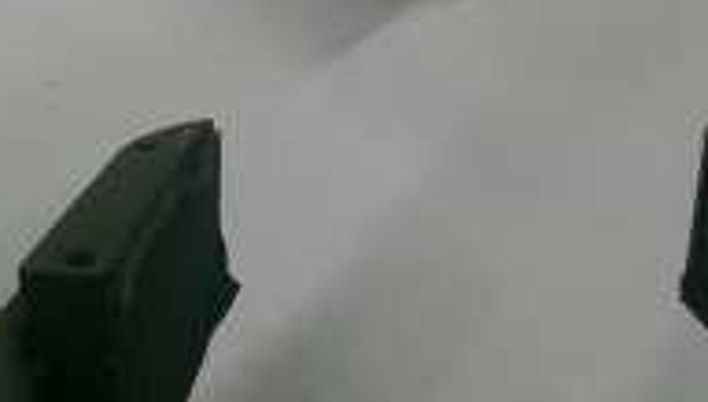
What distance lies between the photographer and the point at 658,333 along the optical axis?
152mm

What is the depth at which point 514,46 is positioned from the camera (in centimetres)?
18.6

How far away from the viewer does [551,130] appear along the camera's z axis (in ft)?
0.572

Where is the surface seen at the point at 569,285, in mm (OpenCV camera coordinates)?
(42, 16, 155)

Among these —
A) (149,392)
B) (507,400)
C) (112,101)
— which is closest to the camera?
(149,392)

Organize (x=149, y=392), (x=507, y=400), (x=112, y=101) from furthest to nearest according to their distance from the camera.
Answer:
(x=112, y=101) > (x=507, y=400) > (x=149, y=392)

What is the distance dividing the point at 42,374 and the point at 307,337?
0.075 metres

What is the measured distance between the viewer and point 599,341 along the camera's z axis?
0.491 ft

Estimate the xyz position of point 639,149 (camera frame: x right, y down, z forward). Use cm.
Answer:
(6.3, -1.1, 17.5)

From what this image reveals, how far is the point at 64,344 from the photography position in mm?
70

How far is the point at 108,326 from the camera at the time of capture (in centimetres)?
6.8

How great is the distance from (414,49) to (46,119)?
8.0 centimetres

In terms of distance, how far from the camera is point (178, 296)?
84 millimetres

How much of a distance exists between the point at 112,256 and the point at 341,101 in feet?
0.343

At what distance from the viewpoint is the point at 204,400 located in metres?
0.134

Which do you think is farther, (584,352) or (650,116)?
(650,116)

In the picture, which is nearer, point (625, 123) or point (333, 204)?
point (333, 204)

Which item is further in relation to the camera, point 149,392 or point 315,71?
point 315,71

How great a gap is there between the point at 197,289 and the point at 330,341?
0.180 feet

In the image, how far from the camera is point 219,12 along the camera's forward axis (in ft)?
0.584

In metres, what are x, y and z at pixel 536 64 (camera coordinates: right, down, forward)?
(0.042, -0.032, 0.184)

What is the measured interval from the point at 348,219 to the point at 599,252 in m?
0.051

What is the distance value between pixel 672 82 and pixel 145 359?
154mm
